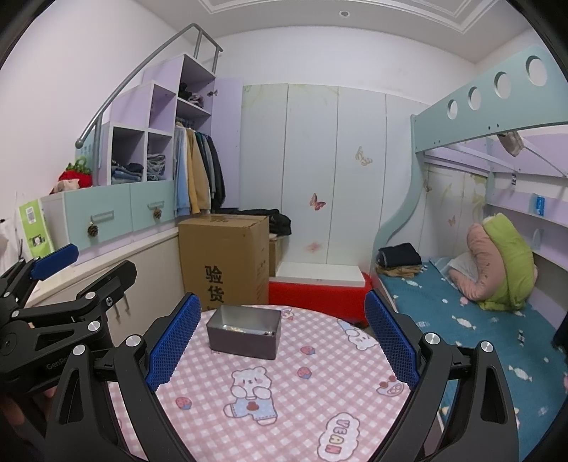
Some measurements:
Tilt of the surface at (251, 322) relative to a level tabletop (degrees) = 81
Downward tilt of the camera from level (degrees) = 14
